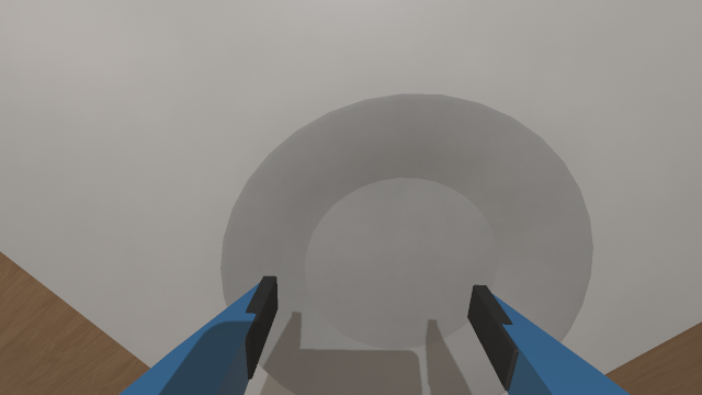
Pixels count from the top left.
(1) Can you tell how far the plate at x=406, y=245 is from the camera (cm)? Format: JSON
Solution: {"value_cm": 18.6}
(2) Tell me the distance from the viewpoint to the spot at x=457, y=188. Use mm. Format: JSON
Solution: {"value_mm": 174}
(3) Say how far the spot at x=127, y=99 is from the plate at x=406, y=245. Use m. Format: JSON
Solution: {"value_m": 0.173}
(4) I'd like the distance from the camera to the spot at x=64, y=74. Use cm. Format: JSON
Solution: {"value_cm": 16.1}
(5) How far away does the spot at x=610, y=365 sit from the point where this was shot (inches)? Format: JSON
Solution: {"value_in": 8.6}
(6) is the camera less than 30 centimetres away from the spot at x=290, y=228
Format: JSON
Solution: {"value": true}
